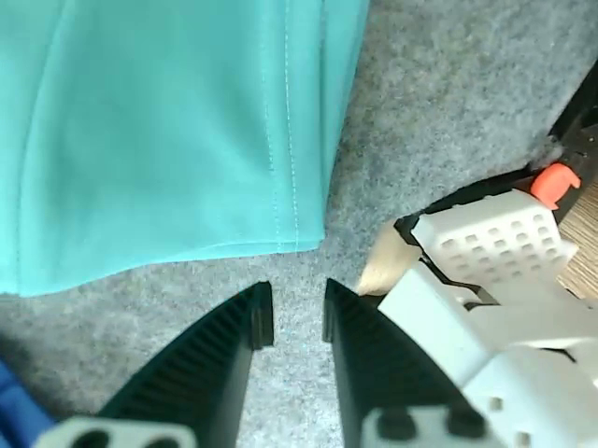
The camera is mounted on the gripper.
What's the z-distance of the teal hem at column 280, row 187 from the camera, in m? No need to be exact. 0.15 m.
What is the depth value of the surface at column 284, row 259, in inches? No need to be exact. 7 in.
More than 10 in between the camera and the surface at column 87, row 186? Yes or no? No.
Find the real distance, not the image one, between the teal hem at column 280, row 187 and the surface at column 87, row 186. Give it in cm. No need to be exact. 6 cm.
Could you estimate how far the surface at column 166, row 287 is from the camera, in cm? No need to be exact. 16 cm.
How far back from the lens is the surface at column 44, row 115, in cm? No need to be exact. 12 cm.
